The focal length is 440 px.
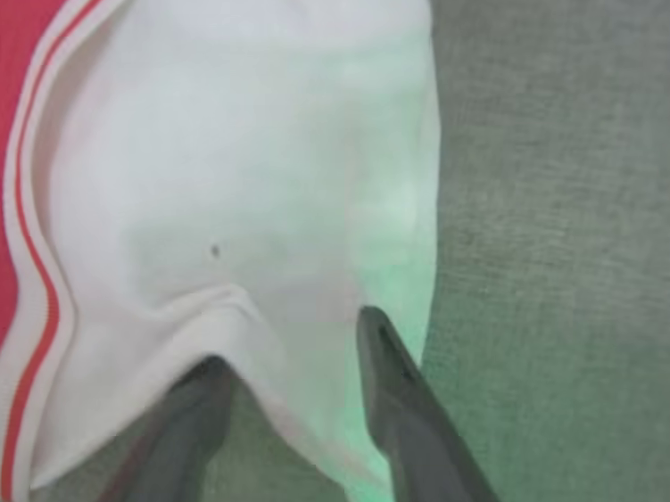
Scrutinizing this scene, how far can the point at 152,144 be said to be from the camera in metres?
0.116

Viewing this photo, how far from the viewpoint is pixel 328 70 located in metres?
0.111

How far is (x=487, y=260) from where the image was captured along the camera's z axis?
0.380 feet

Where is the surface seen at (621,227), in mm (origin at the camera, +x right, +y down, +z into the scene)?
(68, -6, 113)

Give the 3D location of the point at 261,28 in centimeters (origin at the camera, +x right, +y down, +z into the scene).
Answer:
(-1.9, -5.8, 11.2)

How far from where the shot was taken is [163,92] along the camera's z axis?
11.5 cm

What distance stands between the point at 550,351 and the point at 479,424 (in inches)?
1.04

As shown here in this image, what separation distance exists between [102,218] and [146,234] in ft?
0.046

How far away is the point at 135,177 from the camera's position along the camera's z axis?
11.7 cm

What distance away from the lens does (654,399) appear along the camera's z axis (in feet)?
0.388

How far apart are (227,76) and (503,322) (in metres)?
0.096

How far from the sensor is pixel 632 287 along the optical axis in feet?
0.376

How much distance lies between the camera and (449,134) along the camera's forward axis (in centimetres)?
11.3

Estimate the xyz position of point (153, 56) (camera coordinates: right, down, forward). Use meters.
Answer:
(-0.049, -0.053, 0.114)

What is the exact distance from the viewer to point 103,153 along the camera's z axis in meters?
0.117

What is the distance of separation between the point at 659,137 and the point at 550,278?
0.134ft

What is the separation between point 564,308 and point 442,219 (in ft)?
0.122

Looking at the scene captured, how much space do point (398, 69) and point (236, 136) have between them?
44 mm
